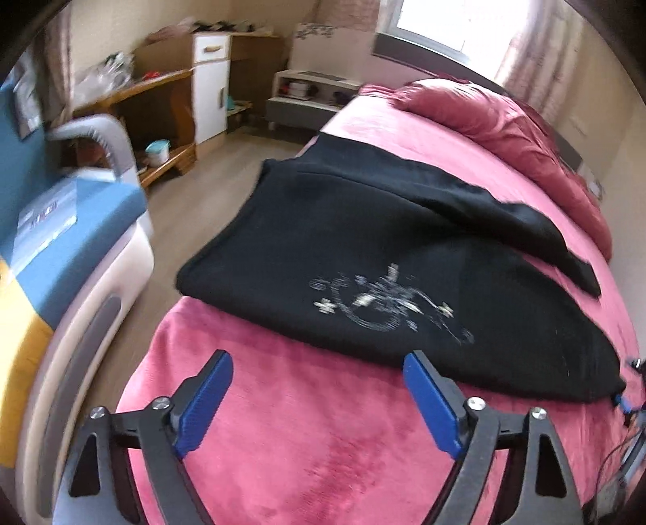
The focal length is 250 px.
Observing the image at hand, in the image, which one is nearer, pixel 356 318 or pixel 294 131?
pixel 356 318

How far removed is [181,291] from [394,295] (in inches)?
6.94

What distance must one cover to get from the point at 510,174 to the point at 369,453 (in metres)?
1.00

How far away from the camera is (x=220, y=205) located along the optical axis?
0.96m

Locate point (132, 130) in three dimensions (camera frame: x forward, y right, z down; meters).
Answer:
(0.842, -0.974, -0.795)

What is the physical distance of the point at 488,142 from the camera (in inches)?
29.43

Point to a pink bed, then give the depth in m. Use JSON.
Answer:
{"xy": [323, 444], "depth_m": 0.142}

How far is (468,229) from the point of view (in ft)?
0.92

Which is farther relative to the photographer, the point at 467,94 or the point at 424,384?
the point at 467,94

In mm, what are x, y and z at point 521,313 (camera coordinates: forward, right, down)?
(222, 248, 40)

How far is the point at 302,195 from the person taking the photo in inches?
10.12

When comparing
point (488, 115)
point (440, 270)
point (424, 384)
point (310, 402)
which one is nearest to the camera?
point (424, 384)

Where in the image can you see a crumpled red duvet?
[505, 125]

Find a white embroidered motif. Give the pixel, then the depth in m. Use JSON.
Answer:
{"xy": [388, 303], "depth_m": 0.201}

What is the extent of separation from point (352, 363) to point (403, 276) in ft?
0.32

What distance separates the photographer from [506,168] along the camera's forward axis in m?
0.69

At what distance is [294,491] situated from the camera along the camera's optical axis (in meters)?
0.12

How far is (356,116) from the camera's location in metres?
0.57

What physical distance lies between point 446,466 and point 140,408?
239mm

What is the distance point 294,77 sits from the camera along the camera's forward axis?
1.20 meters
